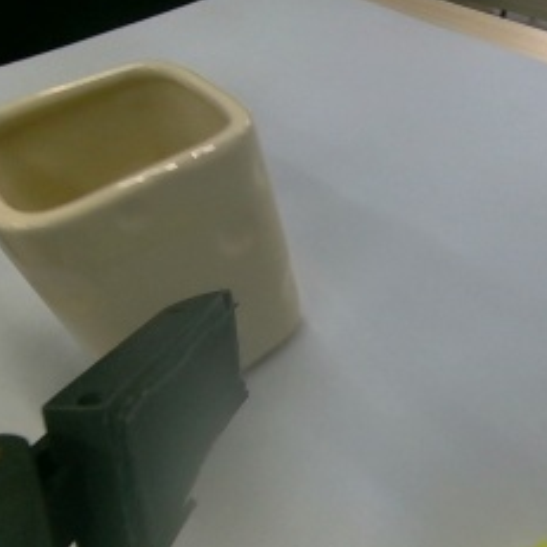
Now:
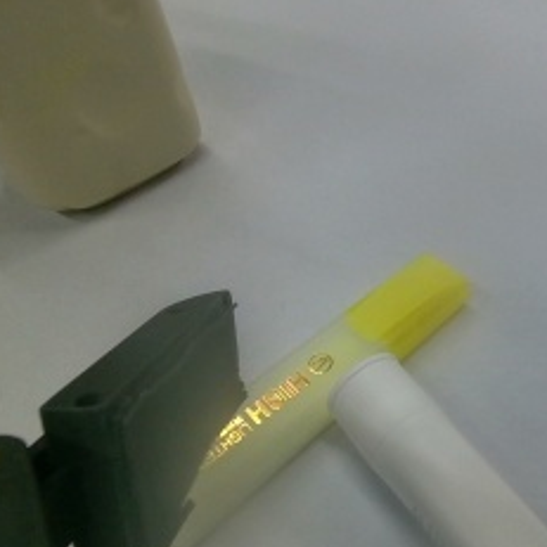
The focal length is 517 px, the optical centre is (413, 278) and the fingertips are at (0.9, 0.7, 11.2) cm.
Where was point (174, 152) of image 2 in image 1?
[276, 336]
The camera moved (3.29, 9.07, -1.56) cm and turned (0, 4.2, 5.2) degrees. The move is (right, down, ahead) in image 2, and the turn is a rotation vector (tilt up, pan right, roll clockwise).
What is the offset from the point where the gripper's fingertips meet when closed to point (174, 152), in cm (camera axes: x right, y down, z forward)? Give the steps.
Match in image 1: (276, 336)
Lens distortion: small
With the camera's turn undone = (276, 336) rotated by (0, -4.2, -5.2) degrees = (241, 351)
Parallax in y = 351 - 152 = 199 px
Pixels from centre = 351 - 278 = 73 px
Depth = (focal length × move down - pixels from centre × move ahead) / parallax = (517 × 9.07 - 73 × (-1.56)) / 199 = (4689.19 - (-113.88)) / 199 = 4803.07 / 199 = 24.1 cm
Right of the camera ≈ -11.3 cm
Down from the camera ≈ -5.9 cm
Offset = (right, down, depth) - fingertips = (-11.3, -5.9, 24.1) - (0.9, 0.7, 11.2) = (-12.2, -6.6, 12.9) cm
Is that point where the fingertips would close? no
